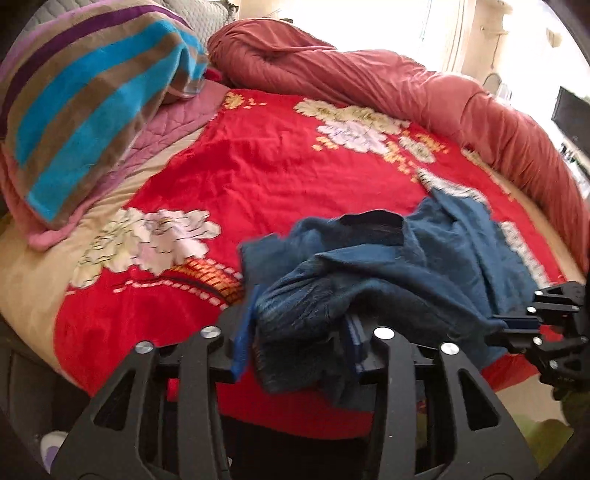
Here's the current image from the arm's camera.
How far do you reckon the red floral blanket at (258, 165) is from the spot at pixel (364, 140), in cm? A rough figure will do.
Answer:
The real-world distance between the red floral blanket at (258, 165) and the spot at pixel (364, 140) is approximately 26 centimetres.
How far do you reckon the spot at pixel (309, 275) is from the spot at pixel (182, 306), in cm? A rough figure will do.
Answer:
The real-world distance between the spot at pixel (309, 275) and the spot at pixel (182, 306) is approximately 10 centimetres.
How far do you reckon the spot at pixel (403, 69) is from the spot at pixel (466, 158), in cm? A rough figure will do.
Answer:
The real-world distance between the spot at pixel (403, 69) and the spot at pixel (466, 158) is approximately 40 centimetres.
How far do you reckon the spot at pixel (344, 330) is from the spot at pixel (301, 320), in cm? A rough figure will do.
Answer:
The real-world distance between the spot at pixel (344, 330) and the spot at pixel (301, 320) is approximately 2 centimetres.
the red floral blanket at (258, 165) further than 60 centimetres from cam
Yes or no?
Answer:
no
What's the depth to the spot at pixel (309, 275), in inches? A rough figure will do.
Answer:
The camera is separated from the spot at pixel (309, 275) by 4 inches.
